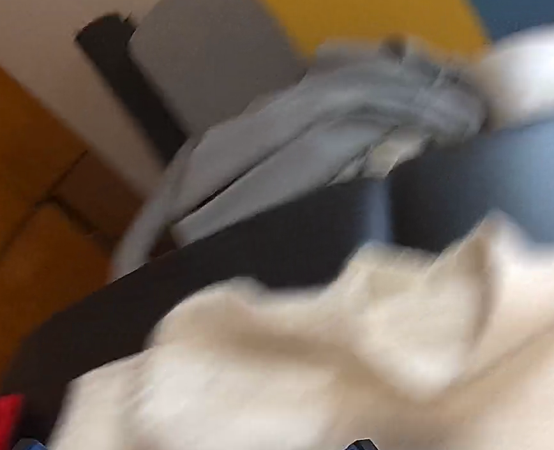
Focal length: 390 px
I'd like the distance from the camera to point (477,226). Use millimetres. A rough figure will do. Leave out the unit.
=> 243
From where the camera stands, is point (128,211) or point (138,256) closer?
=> point (138,256)
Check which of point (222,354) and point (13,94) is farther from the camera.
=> point (13,94)
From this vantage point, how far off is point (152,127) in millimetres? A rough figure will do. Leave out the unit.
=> 1076
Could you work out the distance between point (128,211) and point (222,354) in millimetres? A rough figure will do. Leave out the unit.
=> 1239
